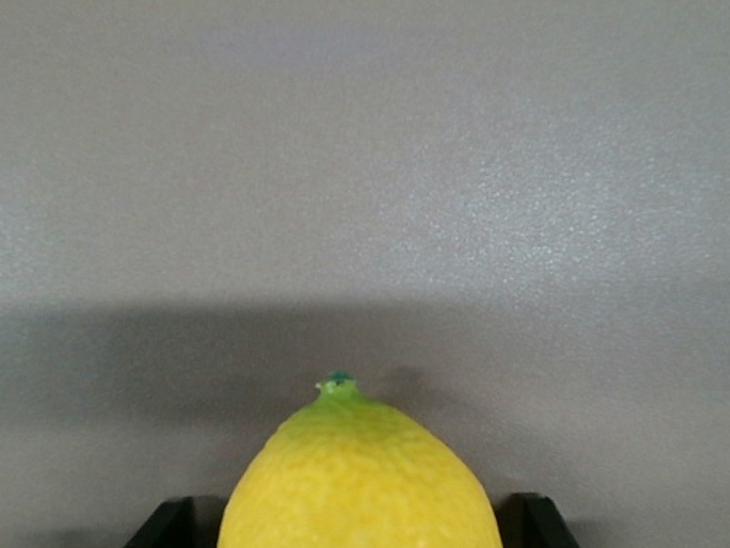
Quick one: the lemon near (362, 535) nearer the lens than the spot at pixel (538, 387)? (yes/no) yes
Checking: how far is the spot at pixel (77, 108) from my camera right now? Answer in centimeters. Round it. 15 centimeters
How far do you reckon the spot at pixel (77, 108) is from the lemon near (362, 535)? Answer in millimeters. 130 millimeters
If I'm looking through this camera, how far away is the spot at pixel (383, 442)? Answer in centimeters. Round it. 12 centimeters
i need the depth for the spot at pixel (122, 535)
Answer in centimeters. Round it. 15 centimeters
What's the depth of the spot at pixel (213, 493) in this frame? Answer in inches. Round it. 6 inches
